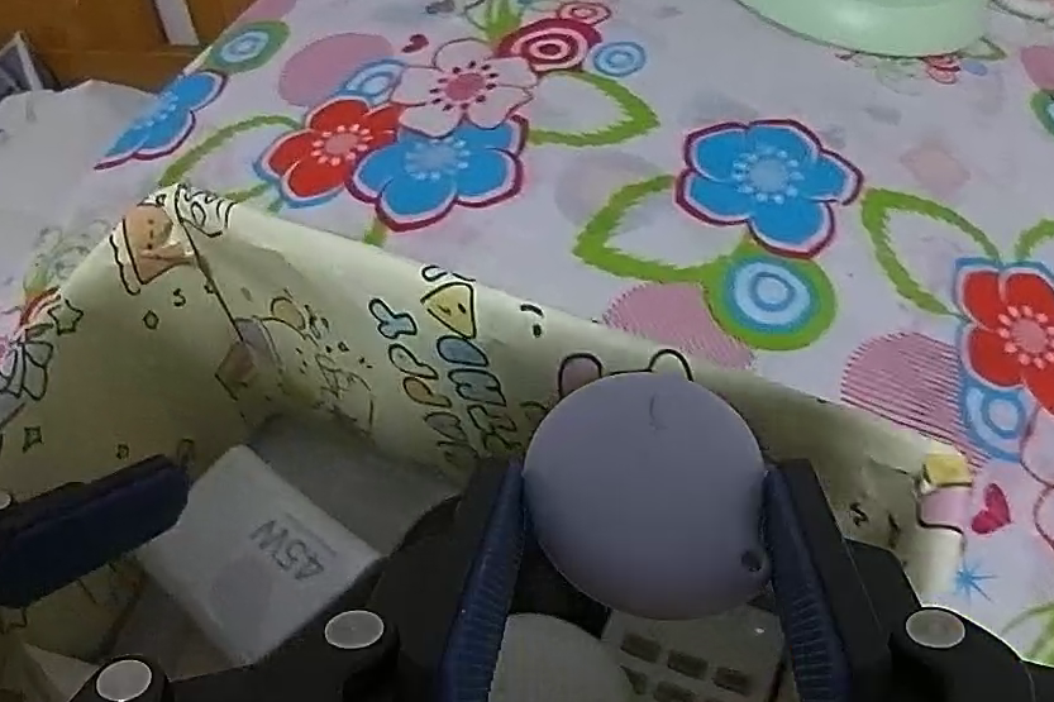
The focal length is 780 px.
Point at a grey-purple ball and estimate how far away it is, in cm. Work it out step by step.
Position in the image: (644, 477)
Opposite edges: (643, 372), (646, 616)
Apparent size = sqrt((646 - 643)**2 + (616 - 372)**2) = 244 px
Actual size ~ 4.0 cm
Distance = focal length * actual size / apparent size = 780 * 4.0 / 244 = 12.8 cm
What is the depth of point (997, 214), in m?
0.320
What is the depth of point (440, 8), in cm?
40.0
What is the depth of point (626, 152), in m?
0.331
